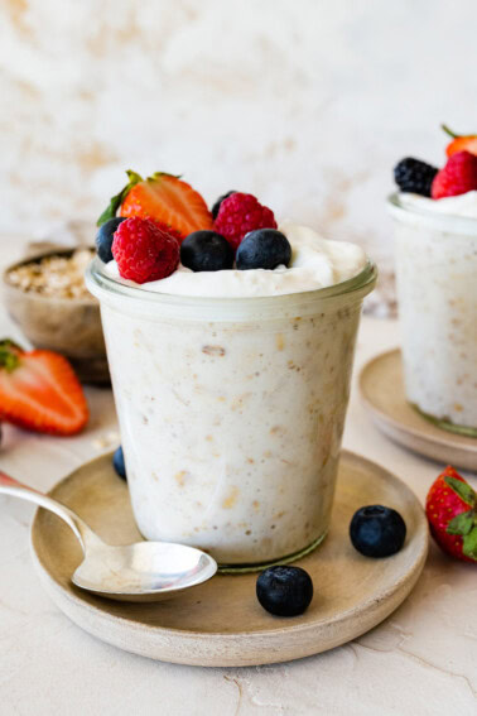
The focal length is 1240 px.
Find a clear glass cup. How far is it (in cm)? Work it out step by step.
Location: (231, 413)
Edges: (213, 299), (256, 567)
Apparent span = sqrt((256 - 213)^2 + (567 - 299)^2) = 271 px
Physical span ≈ 8.5 cm
Distance = focal length * physical span / apparent span = 1240 * 8.5 / 271 = 38.9 cm
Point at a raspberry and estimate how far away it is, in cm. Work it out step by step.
Location: (144, 250)
Edges: (116, 230), (172, 272)
Apparent span = sqrt((172 - 116)^2 + (272 - 230)^2) = 70 px
Physical span ≈ 2.1 cm
Distance = focal length * physical span / apparent span = 1240 * 2.1 / 70 = 37.2 cm
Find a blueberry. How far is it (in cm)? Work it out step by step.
Location: (377, 531)
Edges: (350, 527), (405, 536)
Apparent span = sqrt((405 - 350)^2 + (536 - 527)^2) = 56 px
Physical span ≈ 1.8 cm
Distance = focal length * physical span / apparent span = 1240 * 1.8 / 56 = 39.9 cm
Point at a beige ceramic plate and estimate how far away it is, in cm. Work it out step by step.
Location: (232, 600)
Edges: (43, 581), (418, 573)
Apparent span = sqrt((418 - 43)^2 + (581 - 573)^2) = 375 px
Physical span ≈ 11.6 cm
Distance = focal length * physical span / apparent span = 1240 * 11.6 / 375 = 38.4 cm
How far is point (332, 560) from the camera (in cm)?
41.3
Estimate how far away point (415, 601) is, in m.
0.402
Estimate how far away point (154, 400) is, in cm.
39.0
